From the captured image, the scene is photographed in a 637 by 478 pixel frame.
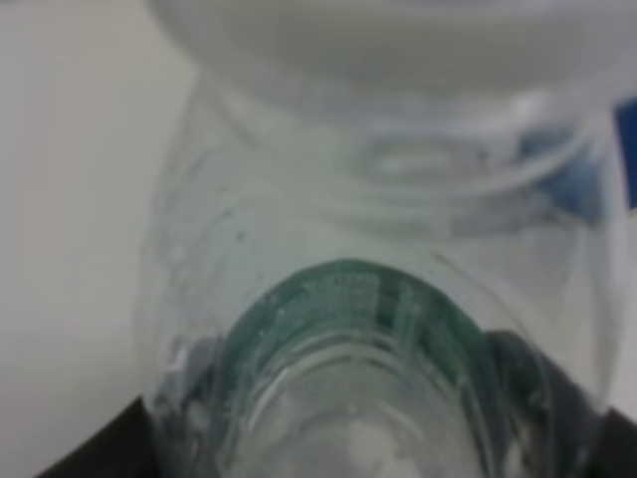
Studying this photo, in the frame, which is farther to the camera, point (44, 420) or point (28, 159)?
point (28, 159)

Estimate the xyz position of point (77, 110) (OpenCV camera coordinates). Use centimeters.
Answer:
(-9.9, -5.3, 24.5)

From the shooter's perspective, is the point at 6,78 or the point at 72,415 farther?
the point at 6,78

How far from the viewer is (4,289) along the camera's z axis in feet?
0.650

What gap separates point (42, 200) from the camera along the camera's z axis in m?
0.218

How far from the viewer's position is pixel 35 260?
20.4 cm

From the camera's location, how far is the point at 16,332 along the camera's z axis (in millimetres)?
190

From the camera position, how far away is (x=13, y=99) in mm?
249

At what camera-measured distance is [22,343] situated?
188 millimetres

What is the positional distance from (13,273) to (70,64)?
0.106m

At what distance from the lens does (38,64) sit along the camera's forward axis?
0.263m

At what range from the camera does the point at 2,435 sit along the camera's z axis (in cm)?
17.2

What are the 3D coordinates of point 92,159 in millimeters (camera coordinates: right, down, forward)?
(-88, -31, 230)

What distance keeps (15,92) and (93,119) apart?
39 mm

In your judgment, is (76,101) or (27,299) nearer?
(27,299)

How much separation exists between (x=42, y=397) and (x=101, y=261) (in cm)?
4.8

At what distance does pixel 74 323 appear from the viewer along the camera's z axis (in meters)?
0.192

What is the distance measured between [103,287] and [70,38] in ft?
0.444

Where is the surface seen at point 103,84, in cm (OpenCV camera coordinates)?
(-9.3, -6.6, 25.5)

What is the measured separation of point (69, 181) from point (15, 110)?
0.161ft

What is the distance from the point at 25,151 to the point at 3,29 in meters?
0.084
